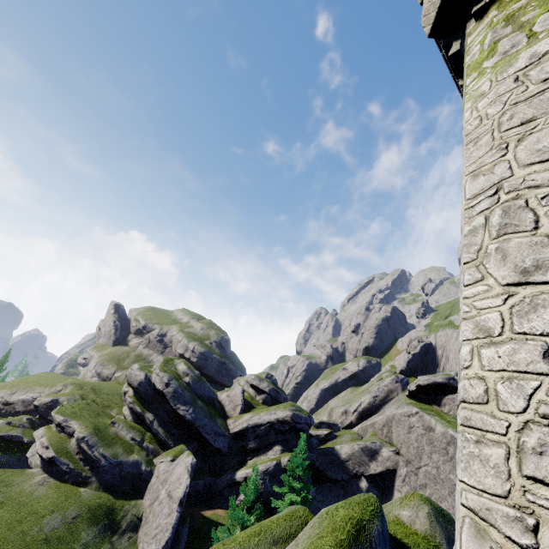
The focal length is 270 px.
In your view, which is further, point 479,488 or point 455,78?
point 455,78

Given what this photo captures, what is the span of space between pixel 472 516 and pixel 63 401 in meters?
53.9

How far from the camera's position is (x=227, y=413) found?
43.0 meters

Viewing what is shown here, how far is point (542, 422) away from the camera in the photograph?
1.99 meters

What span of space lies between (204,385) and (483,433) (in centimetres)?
4459

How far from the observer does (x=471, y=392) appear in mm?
2490

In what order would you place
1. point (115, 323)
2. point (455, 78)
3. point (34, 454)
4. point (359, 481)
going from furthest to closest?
point (115, 323)
point (359, 481)
point (34, 454)
point (455, 78)

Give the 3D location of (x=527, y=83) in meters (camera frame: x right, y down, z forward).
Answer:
(3.16, -2.39, 3.44)

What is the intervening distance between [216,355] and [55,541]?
42.8 metres

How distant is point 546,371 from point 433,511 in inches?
237

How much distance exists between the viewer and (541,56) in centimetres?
347

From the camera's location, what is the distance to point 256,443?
37344 mm

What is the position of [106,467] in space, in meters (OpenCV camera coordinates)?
(-19.08, 22.01, 31.23)

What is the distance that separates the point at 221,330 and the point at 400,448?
51.5 meters

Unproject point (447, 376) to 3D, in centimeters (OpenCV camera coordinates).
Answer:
(2568, 1510, 4078)

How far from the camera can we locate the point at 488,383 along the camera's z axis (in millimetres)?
2381

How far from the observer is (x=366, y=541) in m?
4.50

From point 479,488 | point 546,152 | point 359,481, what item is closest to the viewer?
point 479,488

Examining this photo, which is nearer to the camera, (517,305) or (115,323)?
(517,305)

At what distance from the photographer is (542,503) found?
182 centimetres

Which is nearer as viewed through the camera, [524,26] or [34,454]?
[524,26]

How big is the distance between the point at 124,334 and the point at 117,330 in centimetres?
405

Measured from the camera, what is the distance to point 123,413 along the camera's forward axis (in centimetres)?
3959
